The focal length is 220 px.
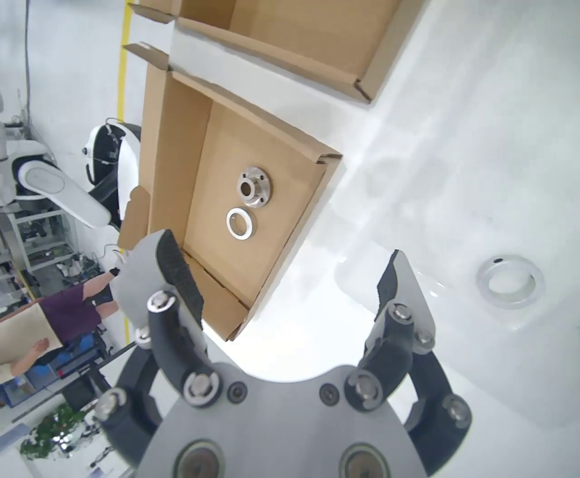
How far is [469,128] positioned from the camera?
0.573ft

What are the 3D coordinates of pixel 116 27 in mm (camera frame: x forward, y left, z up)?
(1290, 1117, 1442)

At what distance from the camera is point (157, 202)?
0.348 m

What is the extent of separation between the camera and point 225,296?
398 millimetres

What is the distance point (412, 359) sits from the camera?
2.72 inches

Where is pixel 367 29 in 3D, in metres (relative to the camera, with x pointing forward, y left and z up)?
(0.185, -0.077, 0.195)

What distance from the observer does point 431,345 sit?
7.6 centimetres

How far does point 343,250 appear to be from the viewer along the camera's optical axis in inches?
10.68

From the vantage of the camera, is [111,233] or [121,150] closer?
[121,150]

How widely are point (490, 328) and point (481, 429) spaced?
0.558 ft

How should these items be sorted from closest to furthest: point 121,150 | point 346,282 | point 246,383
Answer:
point 246,383
point 346,282
point 121,150

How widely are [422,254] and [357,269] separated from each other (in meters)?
0.073

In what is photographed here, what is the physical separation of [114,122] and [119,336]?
158.20 inches

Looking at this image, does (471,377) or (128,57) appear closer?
(471,377)

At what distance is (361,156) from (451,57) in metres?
0.106

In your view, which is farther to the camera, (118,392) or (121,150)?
(121,150)

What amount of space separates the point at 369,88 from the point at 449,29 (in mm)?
84

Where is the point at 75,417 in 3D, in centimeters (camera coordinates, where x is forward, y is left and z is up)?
(286.4, 309.0, -261.8)

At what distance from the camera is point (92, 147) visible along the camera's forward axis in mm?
1229

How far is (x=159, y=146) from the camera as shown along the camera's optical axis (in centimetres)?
29.3

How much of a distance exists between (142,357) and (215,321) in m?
0.314

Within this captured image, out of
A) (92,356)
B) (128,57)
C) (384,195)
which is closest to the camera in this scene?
(384,195)

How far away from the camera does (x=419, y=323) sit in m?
0.081
